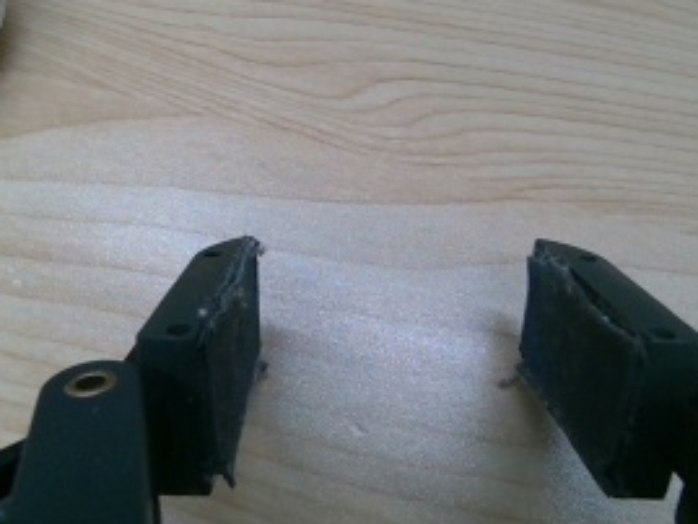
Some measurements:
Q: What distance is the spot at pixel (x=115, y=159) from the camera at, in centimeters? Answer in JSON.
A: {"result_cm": 12.9}
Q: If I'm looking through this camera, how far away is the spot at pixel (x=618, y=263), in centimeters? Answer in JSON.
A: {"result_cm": 11.7}
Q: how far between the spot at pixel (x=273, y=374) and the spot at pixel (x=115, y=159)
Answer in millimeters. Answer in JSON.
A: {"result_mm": 65}
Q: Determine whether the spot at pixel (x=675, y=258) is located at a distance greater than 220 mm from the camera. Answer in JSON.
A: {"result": false}
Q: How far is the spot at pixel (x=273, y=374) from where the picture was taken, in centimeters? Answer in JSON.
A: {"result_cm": 10.5}
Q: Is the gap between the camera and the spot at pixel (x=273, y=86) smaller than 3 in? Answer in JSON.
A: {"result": false}
